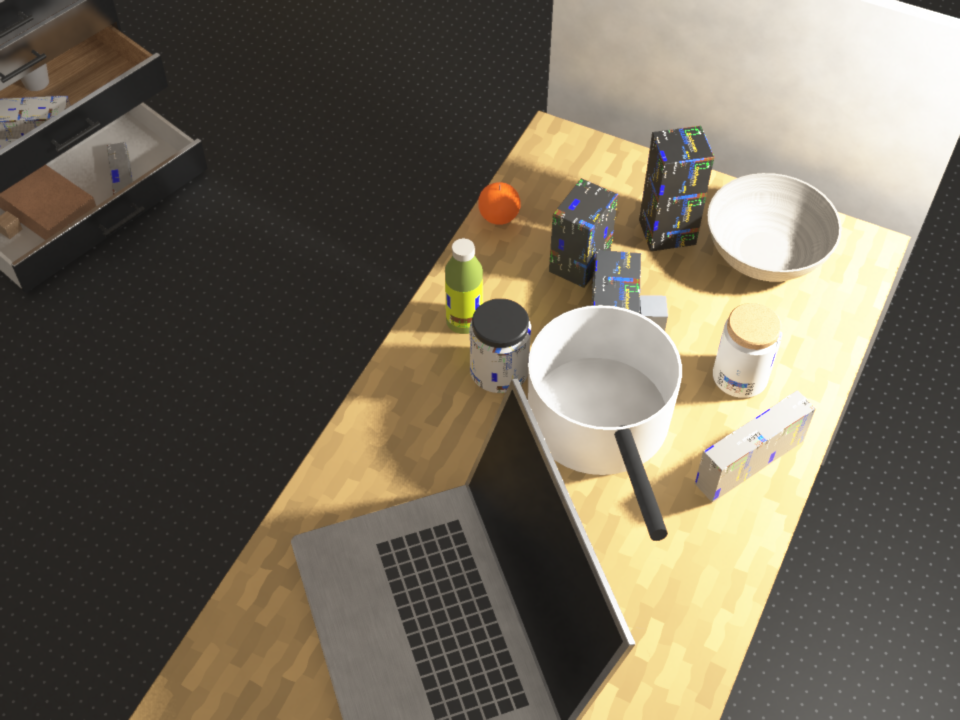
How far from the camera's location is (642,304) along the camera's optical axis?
6.101ft

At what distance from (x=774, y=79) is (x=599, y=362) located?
52.3 cm

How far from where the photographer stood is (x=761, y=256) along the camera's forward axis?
1958 mm

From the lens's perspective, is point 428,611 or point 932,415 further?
point 932,415

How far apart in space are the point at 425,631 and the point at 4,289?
1.706m

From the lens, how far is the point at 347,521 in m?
1.680

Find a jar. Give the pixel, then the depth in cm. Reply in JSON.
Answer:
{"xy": [499, 344], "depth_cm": 172.2}

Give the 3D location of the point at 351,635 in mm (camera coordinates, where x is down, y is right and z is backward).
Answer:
(336, -157, -1587)

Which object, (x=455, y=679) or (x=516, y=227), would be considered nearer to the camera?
(x=455, y=679)

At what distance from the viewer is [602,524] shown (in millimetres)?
1692

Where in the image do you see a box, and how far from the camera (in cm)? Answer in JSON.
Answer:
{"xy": [581, 231], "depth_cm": 183.4}

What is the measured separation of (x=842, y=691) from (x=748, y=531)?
2.682ft

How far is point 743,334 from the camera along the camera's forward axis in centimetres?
171.7

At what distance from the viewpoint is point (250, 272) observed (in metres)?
2.921

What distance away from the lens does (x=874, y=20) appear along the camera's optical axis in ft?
5.939

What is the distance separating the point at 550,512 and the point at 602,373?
0.382m

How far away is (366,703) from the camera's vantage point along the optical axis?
1.536 metres

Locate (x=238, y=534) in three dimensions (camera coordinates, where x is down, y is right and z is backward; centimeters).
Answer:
(33.9, -47.0, -253.0)

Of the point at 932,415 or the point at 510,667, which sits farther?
the point at 932,415
